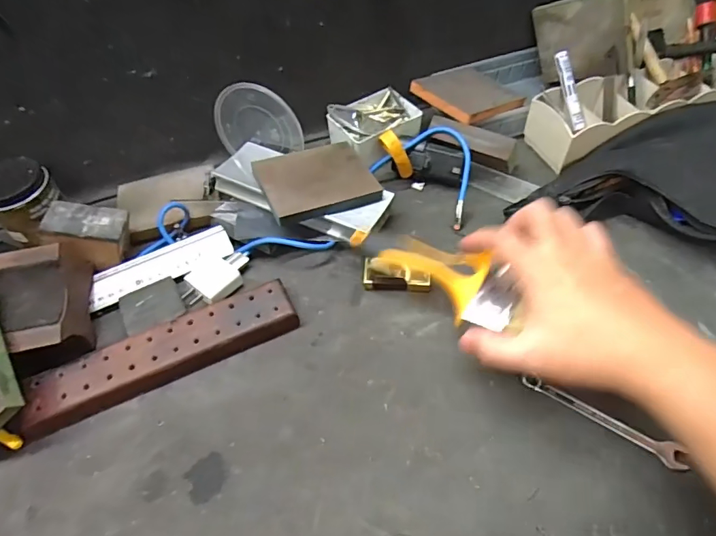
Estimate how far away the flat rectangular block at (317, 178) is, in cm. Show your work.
Edge pixels: (263, 194), (369, 170)
Real size parallel to the image plane ≈ 12.1 cm
Size in pixels = sqrt((369 - 263)^2 + (194 - 170)^2) = 109 px
Focal length ≈ 460 px
Distance = focal length * real size / size in pixels = 460 * 12.1 / 109 = 51.1 cm
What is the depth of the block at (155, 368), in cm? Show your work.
Edge pixels: (10, 425), (291, 303)
Real size parallel to the image plane ≈ 28.7 cm
Size in pixels = sqrt((291 - 10)^2 + (425 - 303)^2) = 306 px
Distance = focal length * real size / size in pixels = 460 * 28.7 / 306 = 43.1 cm
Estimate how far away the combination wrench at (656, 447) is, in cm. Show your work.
Edge pixels: (527, 376), (690, 469)
Real size parallel to the image plane ≈ 15.7 cm
Size in pixels = sqrt((690 - 527)^2 + (469 - 376)^2) = 188 px
Distance = focal length * real size / size in pixels = 460 * 15.7 / 188 = 38.4 cm
